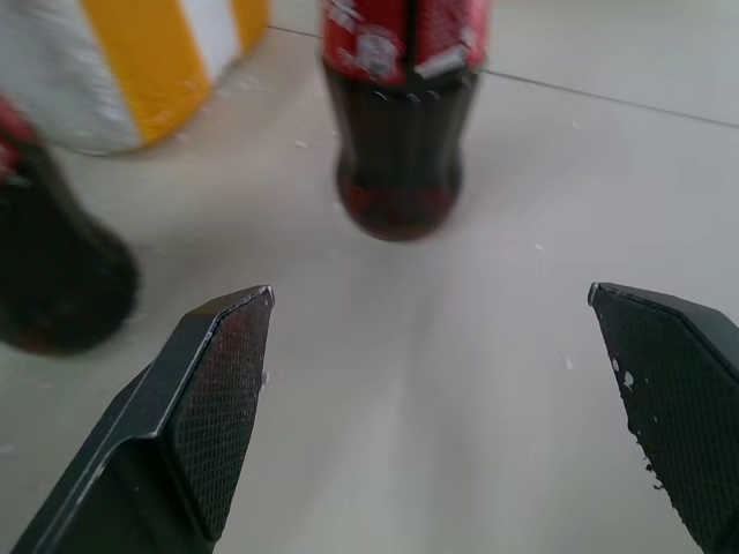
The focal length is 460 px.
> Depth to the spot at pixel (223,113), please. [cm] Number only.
26.5
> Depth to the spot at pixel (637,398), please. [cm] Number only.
8.3
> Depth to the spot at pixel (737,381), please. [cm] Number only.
6.2
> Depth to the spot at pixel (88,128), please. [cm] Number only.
21.3
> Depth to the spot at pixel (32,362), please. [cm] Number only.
18.0
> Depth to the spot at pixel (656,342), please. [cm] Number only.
7.8
